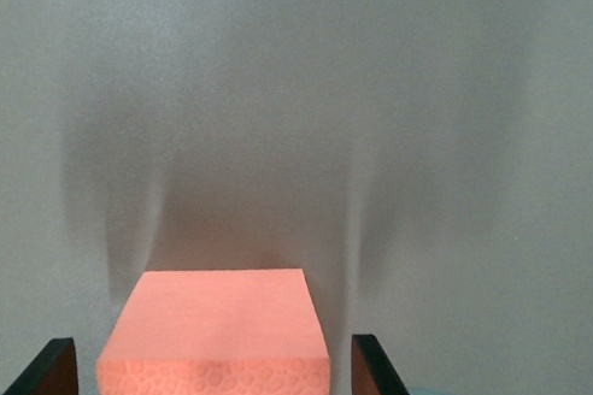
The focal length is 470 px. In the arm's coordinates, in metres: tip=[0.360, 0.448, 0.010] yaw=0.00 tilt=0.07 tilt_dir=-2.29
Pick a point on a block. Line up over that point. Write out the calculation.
Block: pixel (213, 367)
Where the gripper would land: (214, 343)
Error right in the image ~ 0.005 m
Error up in the image ~ 0.020 m (as if seen from straight overhead; perspective puts the point's pixel below the landing spot)
Image right, in the arm's axes = (cos(yaw), sin(yaw)) = (cos(0.00), sin(0.00)) = (1.000, 0.000)
Image up, in the arm's axes = (-sin(yaw), cos(yaw)) = (0.000, 1.000)
Move = error right * image right + error up * image up = 0.005 * (1.000, 0.000) + 0.020 * (0.000, 1.000) = (0.005, 0.020) m
Target = tip + move = (0.360, 0.448) + (0.005, 0.020) = (0.365, 0.468) m
Length of the move = sqrt(0.005**2 + 0.020**2) = 0.021 m
Lined up before moving (within 0.02 m)? 0.021 >= 0.02, so no
